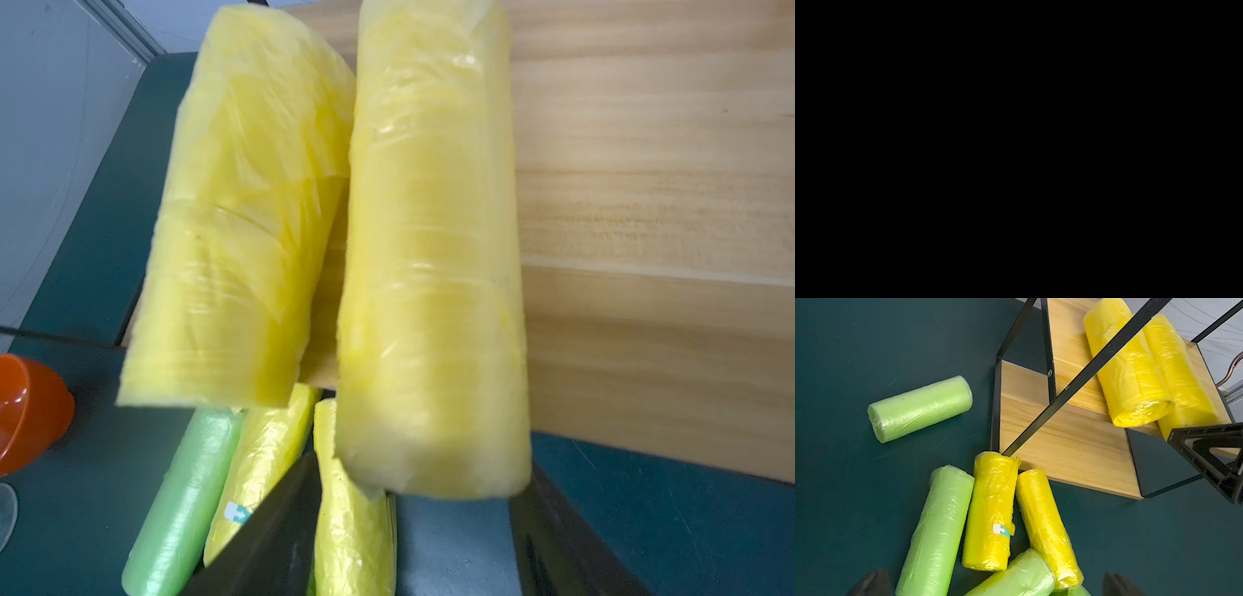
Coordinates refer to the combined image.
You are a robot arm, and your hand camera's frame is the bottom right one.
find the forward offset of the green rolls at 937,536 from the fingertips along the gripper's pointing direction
16.1 centimetres
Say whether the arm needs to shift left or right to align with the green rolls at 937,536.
left
